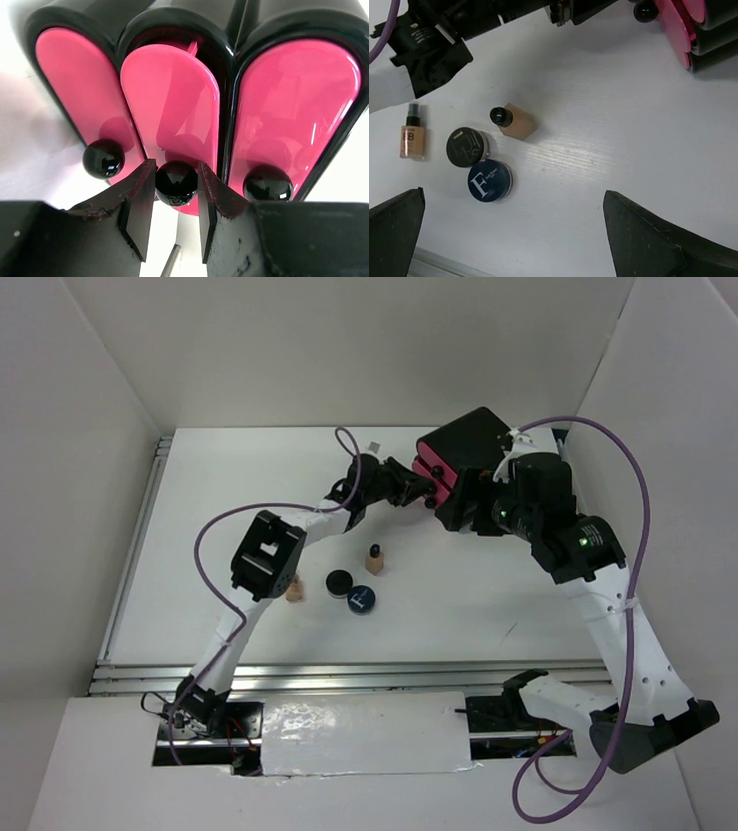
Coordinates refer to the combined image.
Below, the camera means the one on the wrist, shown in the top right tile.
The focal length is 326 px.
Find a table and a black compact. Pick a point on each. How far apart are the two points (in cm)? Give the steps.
Table: at (649, 150), depth ~ 41.5 cm
Black compact: at (466, 144), depth ~ 48.9 cm
Difference in the image plane ~ 24.9 cm
Depth difference = 48.9 - 41.5 = 7.4 cm
Straight-line distance = sqrt(difference in the image plane**2 + depth difference**2) = sqrt(24.9**2 + 7.4**2) = 26.0 cm
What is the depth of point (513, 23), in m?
0.507
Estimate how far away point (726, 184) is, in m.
0.380
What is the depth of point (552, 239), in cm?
45.4
